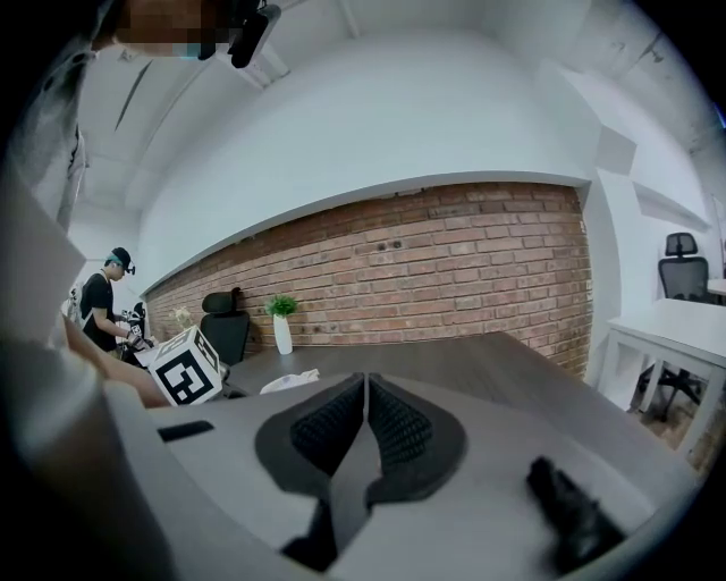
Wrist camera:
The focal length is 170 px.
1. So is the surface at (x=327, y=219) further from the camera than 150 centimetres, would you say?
No
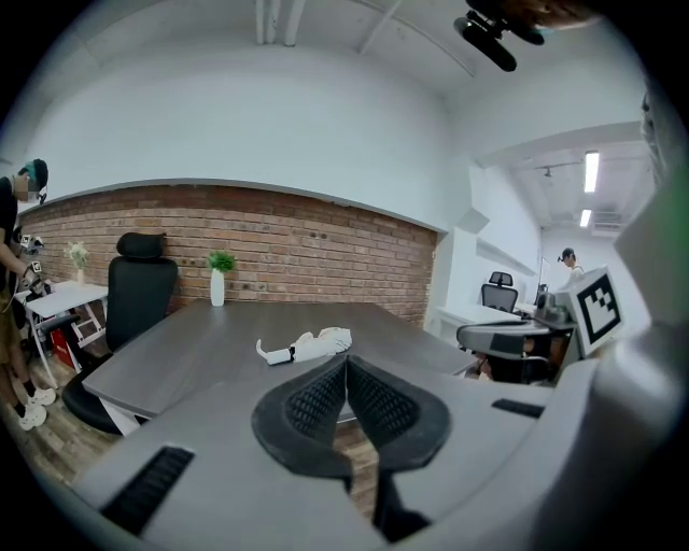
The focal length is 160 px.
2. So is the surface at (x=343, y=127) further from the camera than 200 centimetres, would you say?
No
